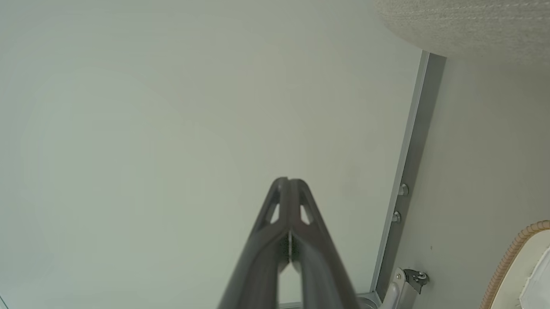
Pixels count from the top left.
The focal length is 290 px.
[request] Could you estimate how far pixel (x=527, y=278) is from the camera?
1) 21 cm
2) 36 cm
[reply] 2
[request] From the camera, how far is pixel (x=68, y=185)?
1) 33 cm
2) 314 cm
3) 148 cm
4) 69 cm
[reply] 4
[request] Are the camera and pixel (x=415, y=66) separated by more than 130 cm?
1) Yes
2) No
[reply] 2
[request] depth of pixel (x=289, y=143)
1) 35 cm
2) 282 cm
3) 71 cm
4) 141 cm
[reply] 3
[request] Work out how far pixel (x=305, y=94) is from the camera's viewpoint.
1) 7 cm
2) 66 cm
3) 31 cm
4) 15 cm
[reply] 2
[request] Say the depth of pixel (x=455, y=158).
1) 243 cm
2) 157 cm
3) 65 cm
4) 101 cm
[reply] 3
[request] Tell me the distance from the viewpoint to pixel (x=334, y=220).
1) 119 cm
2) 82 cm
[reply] 2
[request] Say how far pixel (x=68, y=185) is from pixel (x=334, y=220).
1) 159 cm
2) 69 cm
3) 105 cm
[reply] 2
